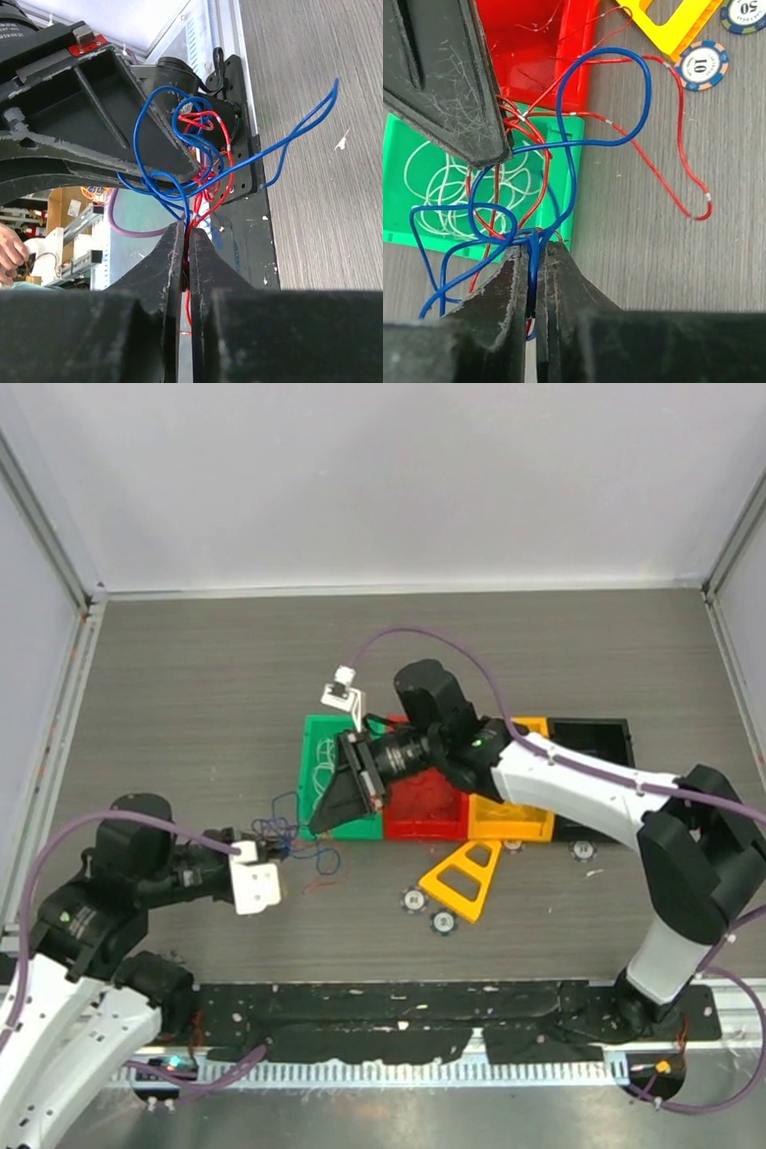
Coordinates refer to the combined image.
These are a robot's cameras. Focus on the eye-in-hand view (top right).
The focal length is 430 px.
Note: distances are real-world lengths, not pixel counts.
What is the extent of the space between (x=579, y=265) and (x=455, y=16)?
248mm

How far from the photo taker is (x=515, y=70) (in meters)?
0.420

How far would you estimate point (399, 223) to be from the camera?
382 millimetres

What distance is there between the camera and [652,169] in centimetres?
33.7

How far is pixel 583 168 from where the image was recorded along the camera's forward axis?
1.203 feet

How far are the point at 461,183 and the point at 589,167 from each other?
5.40 inches

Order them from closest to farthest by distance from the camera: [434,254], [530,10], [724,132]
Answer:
[724,132] < [530,10] < [434,254]

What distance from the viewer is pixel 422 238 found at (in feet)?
1.127

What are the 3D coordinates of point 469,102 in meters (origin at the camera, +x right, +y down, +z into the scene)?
(-0.035, -0.030, 0.140)

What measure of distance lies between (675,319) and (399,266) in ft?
1.546

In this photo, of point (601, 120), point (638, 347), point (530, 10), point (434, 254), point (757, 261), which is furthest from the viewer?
point (434, 254)

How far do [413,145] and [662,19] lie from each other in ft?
0.817

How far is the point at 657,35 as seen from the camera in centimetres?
33.8

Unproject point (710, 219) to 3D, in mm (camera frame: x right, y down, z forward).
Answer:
(97, 20, 310)

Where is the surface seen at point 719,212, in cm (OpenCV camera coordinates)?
(10.2, 1.5, 30.8)

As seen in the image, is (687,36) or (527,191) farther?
(527,191)

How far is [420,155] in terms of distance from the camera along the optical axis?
15.82 inches

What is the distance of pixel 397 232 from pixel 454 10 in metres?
0.254

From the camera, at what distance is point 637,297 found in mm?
324

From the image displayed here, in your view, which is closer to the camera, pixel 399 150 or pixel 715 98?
pixel 715 98

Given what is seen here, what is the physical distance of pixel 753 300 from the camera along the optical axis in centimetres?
28.7

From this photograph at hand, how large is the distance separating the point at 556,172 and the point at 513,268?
224mm

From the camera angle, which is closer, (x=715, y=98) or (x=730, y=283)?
(x=730, y=283)
